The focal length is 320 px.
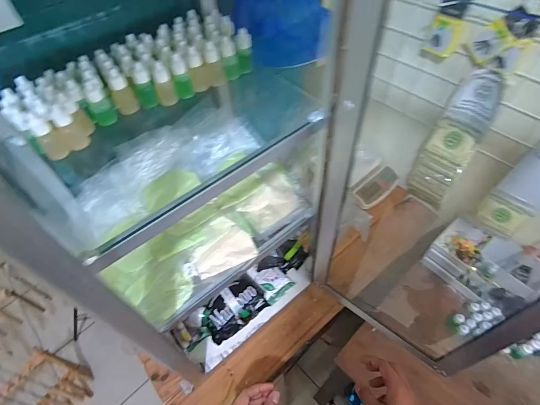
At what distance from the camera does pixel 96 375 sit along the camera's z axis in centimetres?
135.9

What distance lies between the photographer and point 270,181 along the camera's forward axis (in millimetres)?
570

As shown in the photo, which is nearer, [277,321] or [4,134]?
[4,134]

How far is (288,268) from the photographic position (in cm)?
71.1

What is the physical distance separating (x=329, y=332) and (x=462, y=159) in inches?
38.77

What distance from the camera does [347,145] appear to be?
378 mm

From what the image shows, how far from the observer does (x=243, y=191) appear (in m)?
0.564

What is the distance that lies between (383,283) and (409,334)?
13.4 cm

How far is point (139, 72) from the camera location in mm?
386

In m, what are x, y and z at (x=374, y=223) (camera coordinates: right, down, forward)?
(0.267, 0.054, 0.826)

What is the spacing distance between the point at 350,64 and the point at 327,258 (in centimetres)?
37.2

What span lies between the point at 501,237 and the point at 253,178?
639 mm

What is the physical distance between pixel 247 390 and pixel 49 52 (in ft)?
1.902

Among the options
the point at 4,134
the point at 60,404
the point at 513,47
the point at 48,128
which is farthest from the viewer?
the point at 60,404

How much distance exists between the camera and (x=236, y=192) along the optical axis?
0.558 m

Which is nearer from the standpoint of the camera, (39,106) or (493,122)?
(39,106)

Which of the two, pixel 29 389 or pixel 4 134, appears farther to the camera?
pixel 29 389

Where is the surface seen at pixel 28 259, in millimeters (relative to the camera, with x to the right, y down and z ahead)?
(-164, 38, 210)

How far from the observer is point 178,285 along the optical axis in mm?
478

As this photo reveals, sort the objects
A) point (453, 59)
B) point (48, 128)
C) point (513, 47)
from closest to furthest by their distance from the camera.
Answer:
point (48, 128) < point (513, 47) < point (453, 59)

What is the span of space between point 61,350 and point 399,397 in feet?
5.020

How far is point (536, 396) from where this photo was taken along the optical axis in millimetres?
681

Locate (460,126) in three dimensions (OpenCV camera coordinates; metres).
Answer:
(0.407, -0.162, 0.692)
